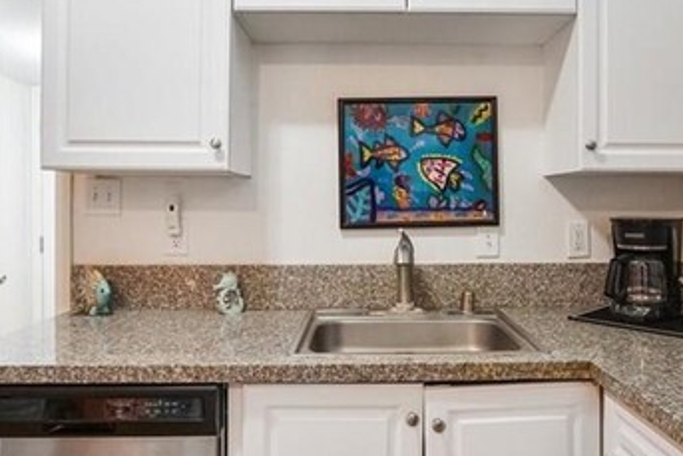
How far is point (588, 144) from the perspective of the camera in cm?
172

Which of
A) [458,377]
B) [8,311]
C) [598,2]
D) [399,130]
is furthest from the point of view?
[8,311]

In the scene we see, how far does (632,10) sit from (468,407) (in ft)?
3.82

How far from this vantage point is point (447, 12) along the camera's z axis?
174cm

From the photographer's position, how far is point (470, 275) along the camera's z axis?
203cm

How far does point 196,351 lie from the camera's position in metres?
1.44

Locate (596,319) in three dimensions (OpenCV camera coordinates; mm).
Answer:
(713, 256, 1706)

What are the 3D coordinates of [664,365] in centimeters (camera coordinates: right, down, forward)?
(67, 28, 125)

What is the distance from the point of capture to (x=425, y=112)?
80.8 inches

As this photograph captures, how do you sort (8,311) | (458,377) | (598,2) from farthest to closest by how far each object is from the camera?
(8,311) → (598,2) → (458,377)

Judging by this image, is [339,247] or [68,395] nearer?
[68,395]

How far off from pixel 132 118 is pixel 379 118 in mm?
753

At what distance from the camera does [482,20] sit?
180cm

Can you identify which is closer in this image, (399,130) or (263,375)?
(263,375)

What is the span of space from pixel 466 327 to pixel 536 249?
15.0 inches

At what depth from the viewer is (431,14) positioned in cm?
176

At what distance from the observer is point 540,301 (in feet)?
6.60

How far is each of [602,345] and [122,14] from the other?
4.90ft

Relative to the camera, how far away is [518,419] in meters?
1.34

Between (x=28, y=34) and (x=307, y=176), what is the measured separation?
1.97m

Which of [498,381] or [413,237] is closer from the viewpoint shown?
[498,381]

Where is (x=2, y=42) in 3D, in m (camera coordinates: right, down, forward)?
(-1.69, -0.92, 3.31)

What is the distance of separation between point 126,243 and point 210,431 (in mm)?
946
